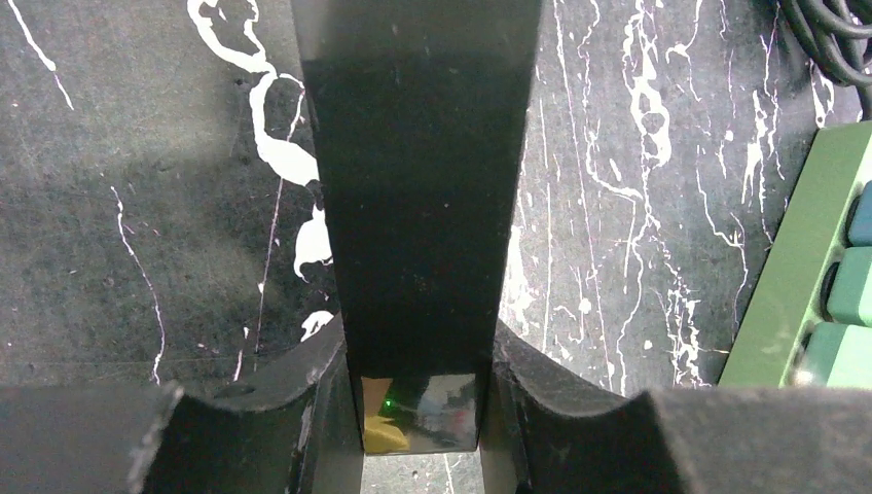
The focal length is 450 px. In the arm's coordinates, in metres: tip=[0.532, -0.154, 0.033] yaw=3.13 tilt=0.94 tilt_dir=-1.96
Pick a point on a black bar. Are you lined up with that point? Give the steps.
Black bar: pixel (416, 206)
Going straight down, the gripper lands at: (402, 298)
Error right in the picture ≈ -0.032 m, ignoring height (the point only appears right of the landing spot because of the viewpoint)
Error up in the picture ≈ 0.028 m
Picture right, in the arm's axes = (cos(yaw), sin(yaw)) = (cos(3.13), sin(3.13)) = (-1.000, 0.012)
Picture up, in the arm's axes = (-sin(yaw), cos(yaw)) = (-0.012, -1.000)
Move = error right × picture right + error up × picture up = -0.032 × (-1.000, 0.012) + 0.028 × (-0.012, -1.000) = (0.032, -0.028) m
New position = tip + move = (0.532, -0.154) + (0.032, -0.028) = (0.564, -0.182) m
Distance to move = √(0.032² + (-0.028)²) = 0.043 m
Lined up (within 0.02 m)? 0.043 ≥ 0.02, so no
